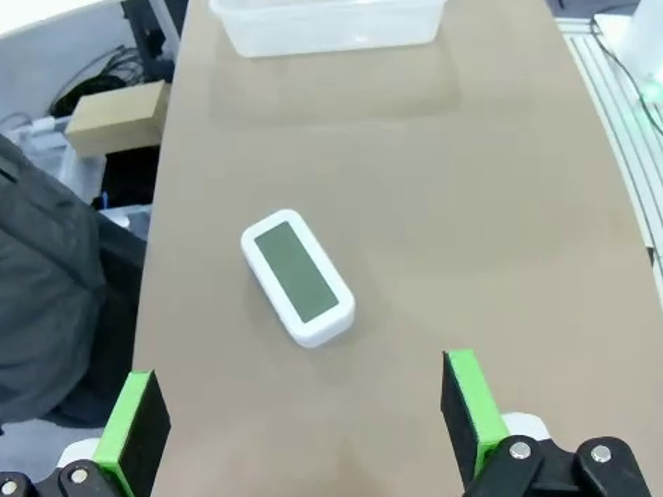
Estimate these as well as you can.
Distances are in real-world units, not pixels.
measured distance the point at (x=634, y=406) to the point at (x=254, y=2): 77.2 cm
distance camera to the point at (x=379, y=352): 51.2 cm
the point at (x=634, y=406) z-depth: 46.1 cm
